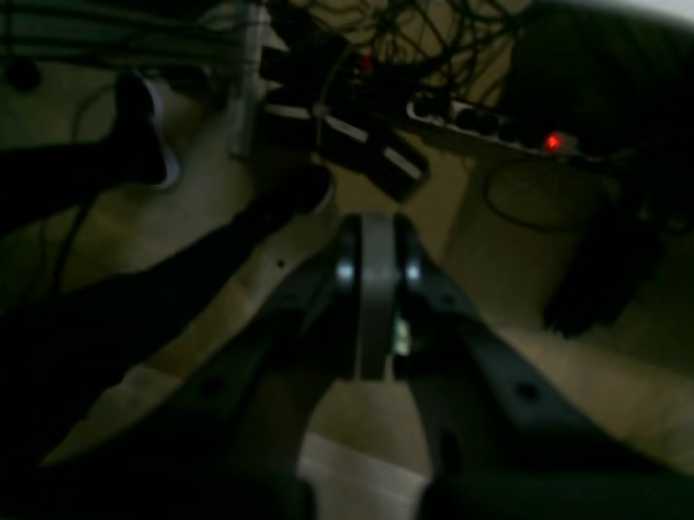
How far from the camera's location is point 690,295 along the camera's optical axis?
63.0 centimetres

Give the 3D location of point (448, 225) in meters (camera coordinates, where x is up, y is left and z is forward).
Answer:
(0.064, -0.191, 0.727)

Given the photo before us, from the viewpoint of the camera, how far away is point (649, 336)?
67.7 cm

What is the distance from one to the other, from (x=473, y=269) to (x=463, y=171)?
18.6 cm

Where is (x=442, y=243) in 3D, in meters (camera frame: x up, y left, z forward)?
(0.032, -0.184, 0.744)

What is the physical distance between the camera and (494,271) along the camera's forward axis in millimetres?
730

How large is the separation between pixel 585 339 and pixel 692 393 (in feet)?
0.726

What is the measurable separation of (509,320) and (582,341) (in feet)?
0.454

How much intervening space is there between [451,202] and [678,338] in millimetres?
471

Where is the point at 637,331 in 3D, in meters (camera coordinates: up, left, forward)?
(-0.130, -0.528, 0.681)

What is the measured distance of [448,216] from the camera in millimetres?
722

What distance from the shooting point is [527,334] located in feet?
2.465

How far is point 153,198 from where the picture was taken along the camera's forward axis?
93.6 cm

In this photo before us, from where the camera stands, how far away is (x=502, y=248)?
0.710 metres

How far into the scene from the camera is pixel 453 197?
2.321ft

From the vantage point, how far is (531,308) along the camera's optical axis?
28.80 inches

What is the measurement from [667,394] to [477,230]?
48.1 centimetres

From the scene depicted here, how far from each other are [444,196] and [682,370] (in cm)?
54.3
